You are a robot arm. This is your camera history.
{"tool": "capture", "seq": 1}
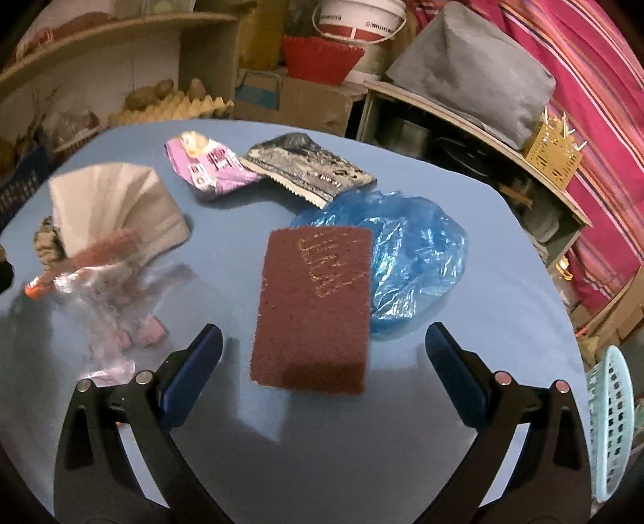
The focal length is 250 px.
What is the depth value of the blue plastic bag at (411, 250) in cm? 13.2 cm
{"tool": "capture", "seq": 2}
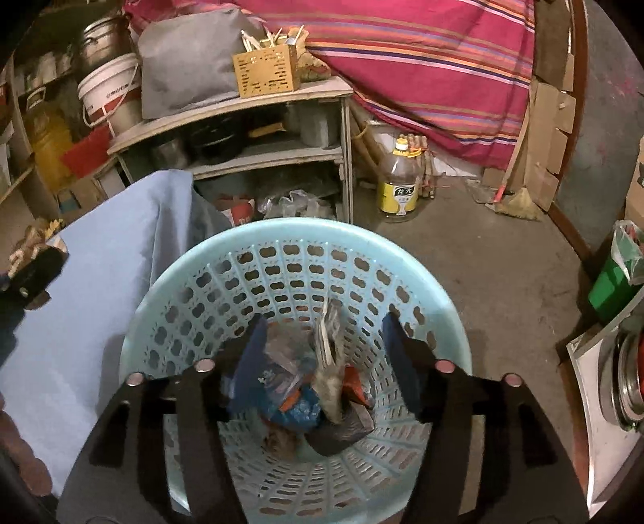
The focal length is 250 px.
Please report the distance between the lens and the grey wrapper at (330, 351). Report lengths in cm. 25.5 cm
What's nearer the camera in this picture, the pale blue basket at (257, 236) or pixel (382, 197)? the pale blue basket at (257, 236)
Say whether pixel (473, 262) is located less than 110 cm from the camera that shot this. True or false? true
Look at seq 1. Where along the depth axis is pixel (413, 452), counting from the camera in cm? 9.3 cm
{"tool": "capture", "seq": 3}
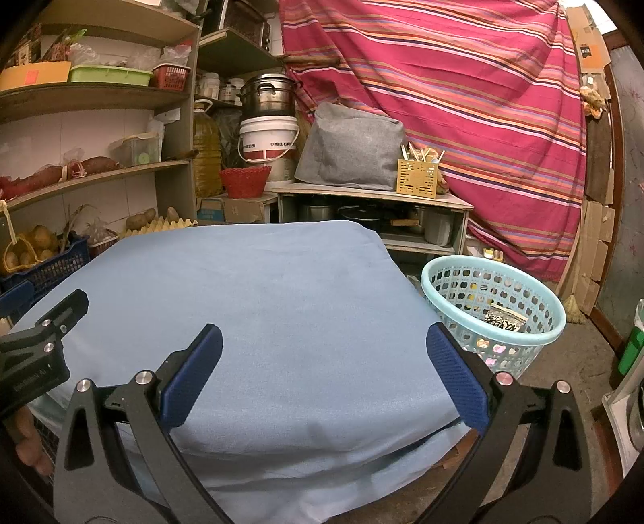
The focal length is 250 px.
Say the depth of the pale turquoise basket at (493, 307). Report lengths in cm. 39.5 cm
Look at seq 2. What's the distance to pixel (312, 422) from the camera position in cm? 24.3 cm
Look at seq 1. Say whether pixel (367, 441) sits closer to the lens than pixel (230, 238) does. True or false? true
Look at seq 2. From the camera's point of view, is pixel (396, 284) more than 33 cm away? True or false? false
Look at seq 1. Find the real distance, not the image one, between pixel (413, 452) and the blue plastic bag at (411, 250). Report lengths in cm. 11.2 cm
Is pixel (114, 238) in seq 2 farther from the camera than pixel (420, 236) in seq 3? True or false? false
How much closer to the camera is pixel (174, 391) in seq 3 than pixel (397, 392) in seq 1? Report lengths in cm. 5.5 cm
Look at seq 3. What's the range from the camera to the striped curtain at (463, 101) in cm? 91.1 cm
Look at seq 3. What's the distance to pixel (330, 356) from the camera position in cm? 22.5 cm
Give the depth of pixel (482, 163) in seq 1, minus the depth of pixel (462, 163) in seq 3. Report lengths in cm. -41.5 cm
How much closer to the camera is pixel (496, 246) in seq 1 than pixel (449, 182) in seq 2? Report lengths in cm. 92.5 cm
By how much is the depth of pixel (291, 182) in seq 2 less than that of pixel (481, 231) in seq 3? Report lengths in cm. 20.2 cm
